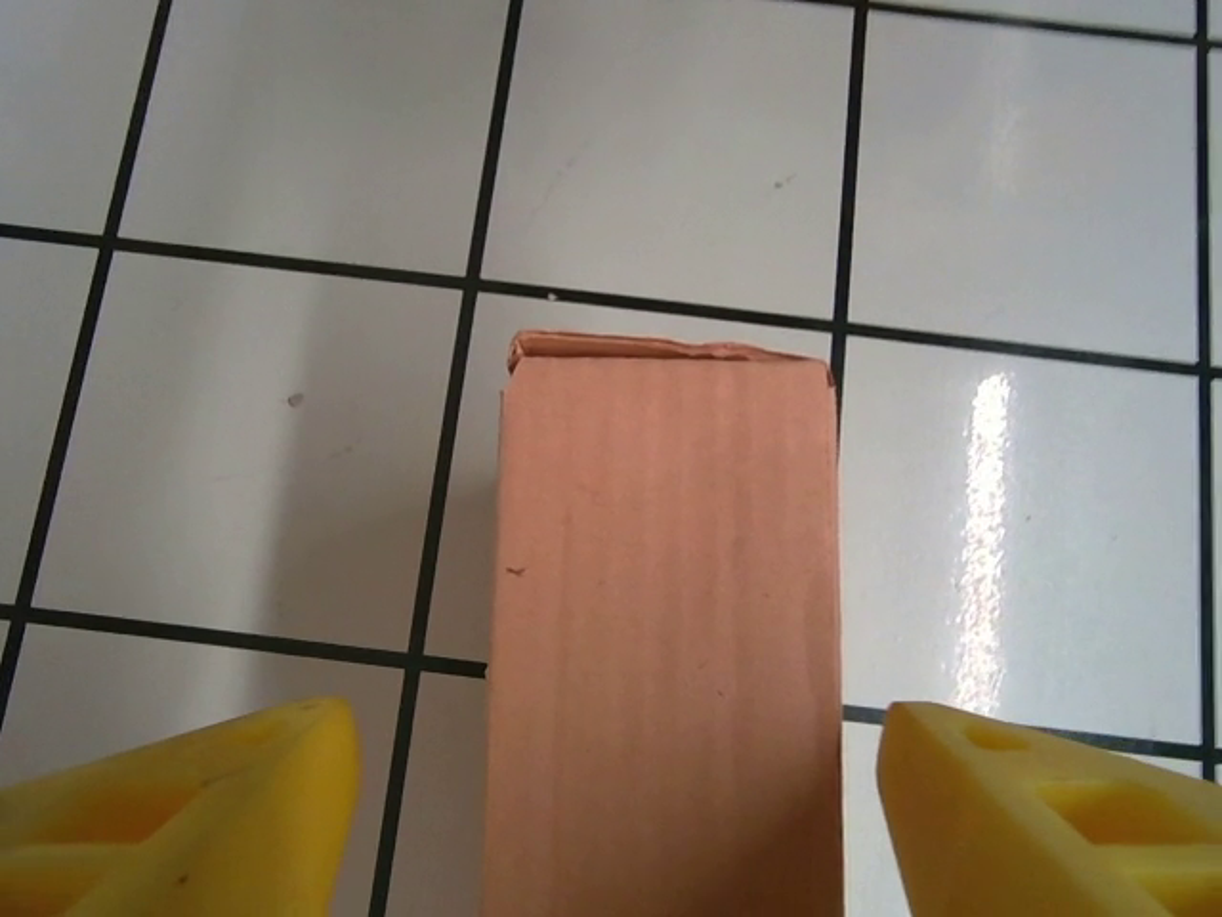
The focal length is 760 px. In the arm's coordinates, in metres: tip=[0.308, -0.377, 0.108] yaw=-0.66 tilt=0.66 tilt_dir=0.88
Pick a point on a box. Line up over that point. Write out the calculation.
Box: at (715, 816)
Spot straight below the gripper: (618, 737)
Offset right in the picture ≈ 0.011 m
Offset up in the picture ≈ -0.007 m
Picture right, in the arm's axes = (cos(yaw), sin(yaw)) = (cos(-0.66), sin(-0.66)) = (0.790, -0.613)
Picture up, in the arm's axes = (-sin(yaw), cos(yaw)) = (0.613, 0.790)
Move = offset right * picture right + offset up * picture up = 0.011 * (0.790, -0.613) + (-0.007) * (0.613, 0.790) = (0.004, -0.012) m
Goal = tip + move = (0.308, -0.377) + (0.004, -0.012) = (0.312, -0.389) m
Length of the move = sqrt(0.004^2 + (-0.012)^2) = 0.013 m
Lined up before moving (within 0.02 m)? 0.013 < 0.02, so yes
